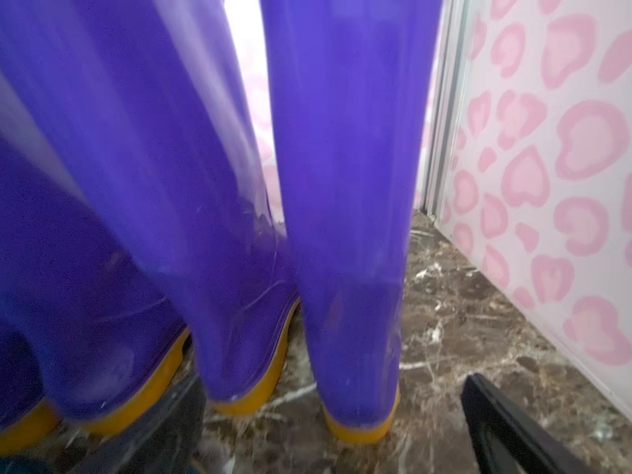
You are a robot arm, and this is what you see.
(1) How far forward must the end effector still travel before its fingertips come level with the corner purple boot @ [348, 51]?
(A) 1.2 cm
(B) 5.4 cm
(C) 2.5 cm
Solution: (A) 1.2 cm
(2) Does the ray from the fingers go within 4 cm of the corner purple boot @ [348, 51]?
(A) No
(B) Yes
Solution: (A) No
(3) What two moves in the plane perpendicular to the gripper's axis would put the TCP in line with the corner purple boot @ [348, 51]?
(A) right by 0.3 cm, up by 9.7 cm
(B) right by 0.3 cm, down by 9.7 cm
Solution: (A) right by 0.3 cm, up by 9.7 cm
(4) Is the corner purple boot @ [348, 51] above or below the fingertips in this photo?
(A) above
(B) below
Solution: (A) above
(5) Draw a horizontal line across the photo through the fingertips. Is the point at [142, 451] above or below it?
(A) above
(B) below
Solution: (B) below
